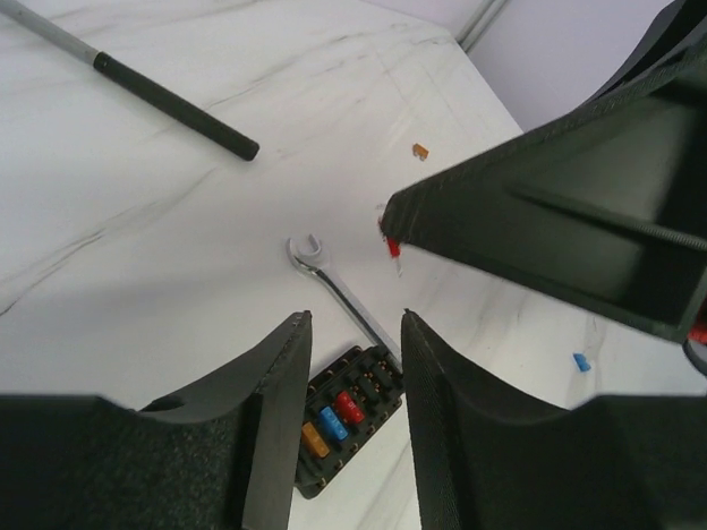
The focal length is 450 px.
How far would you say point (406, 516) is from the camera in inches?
10.84

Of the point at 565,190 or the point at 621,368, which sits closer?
the point at 565,190

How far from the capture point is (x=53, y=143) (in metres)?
0.291

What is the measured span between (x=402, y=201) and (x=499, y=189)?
0.087 feet

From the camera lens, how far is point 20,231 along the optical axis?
0.827 feet

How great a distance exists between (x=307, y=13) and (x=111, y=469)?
24.71 inches

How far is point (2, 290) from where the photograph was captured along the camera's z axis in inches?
9.15

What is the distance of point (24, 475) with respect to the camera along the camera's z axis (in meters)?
0.034

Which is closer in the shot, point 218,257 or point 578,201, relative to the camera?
point 578,201

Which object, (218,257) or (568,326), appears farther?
(568,326)

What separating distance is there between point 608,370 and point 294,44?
50.7cm

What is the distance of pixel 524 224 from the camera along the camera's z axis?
0.120m

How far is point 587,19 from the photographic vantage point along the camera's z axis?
695 millimetres

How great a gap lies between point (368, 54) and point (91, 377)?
519mm

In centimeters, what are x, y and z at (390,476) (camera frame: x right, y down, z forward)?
(2.4, 13.7, 28.5)

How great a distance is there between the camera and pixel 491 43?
819mm

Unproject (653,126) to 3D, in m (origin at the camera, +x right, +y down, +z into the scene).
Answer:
(0.076, -0.035, 0.111)

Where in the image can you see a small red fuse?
[393,249]
